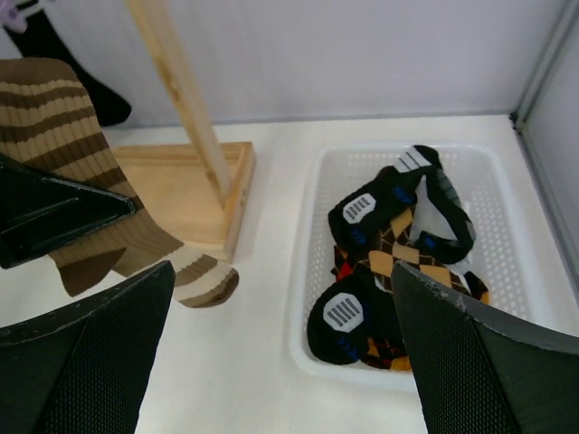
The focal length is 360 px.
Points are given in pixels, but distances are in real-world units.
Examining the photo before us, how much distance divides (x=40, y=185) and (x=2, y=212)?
28mm

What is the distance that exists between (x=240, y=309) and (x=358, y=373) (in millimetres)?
225

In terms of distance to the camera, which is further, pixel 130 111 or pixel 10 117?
pixel 130 111

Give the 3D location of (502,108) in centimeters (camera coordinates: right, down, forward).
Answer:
(43.1, -22.7, 70.9)

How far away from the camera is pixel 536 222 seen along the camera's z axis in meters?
0.544

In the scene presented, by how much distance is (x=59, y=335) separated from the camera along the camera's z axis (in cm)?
7.4

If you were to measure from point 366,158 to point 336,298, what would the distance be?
23.6 cm

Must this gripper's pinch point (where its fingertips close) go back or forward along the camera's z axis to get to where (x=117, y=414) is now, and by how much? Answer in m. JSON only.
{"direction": "back", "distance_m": 0.049}

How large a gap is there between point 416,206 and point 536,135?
371mm

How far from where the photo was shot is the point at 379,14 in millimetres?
598

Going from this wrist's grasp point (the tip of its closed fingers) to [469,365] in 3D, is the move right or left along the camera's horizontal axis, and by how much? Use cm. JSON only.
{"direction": "right", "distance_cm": 4.8}

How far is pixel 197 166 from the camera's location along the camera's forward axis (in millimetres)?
718

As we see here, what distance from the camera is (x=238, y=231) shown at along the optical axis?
600 mm

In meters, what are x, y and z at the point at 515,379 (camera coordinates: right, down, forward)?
(0.045, 0.032, 0.070)

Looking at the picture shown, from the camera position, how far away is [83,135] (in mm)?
252

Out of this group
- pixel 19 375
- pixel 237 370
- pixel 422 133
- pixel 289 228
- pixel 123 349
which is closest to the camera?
pixel 19 375

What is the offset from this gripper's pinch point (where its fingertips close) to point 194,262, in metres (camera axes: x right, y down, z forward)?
(-0.086, 0.020, 0.183)

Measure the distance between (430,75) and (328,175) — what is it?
0.314 metres

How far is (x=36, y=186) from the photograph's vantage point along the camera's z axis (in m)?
0.230

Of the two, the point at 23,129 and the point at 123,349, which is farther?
the point at 23,129

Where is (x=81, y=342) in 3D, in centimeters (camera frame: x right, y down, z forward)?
(-4.8, 2.8, 8.2)

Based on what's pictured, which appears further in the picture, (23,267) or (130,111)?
(130,111)

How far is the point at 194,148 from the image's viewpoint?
19.60 inches

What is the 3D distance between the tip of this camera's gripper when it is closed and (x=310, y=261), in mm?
309

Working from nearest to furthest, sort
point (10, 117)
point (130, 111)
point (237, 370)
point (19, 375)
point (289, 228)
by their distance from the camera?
point (19, 375) < point (10, 117) < point (237, 370) < point (289, 228) < point (130, 111)

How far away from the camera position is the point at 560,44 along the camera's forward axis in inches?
23.03

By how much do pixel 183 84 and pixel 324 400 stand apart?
16.77 inches
